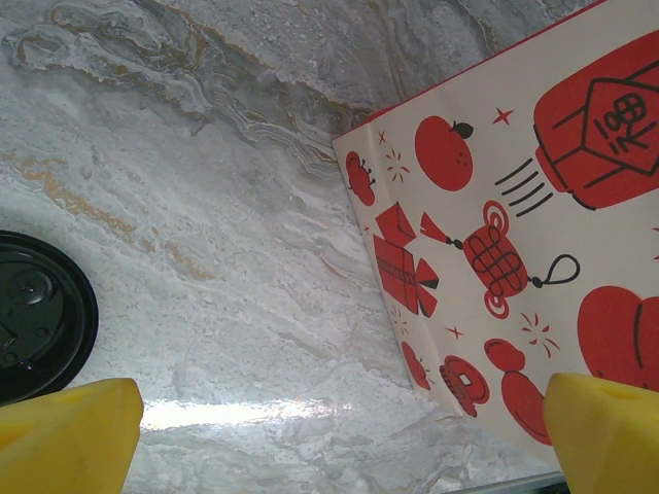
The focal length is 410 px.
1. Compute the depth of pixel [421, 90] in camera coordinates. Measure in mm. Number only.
326
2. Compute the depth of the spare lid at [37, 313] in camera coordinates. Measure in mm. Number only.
209
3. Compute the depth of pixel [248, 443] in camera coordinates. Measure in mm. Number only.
268
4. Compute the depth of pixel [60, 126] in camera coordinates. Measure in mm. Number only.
217
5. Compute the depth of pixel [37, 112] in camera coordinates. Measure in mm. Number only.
212
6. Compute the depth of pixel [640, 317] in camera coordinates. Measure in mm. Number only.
141
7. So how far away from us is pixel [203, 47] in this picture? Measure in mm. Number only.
249
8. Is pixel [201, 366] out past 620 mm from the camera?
No
